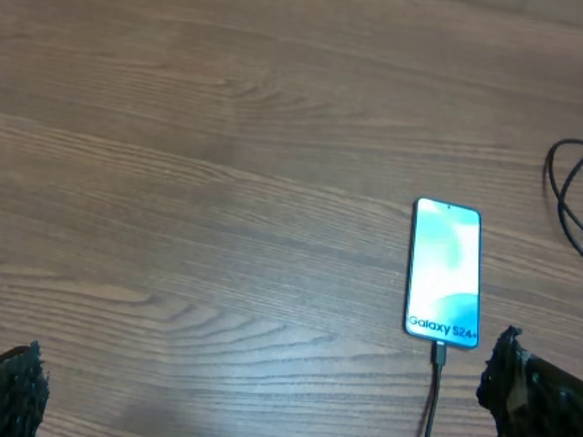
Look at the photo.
Straight-line range from the fingertips to the phone: 41.9 centimetres.
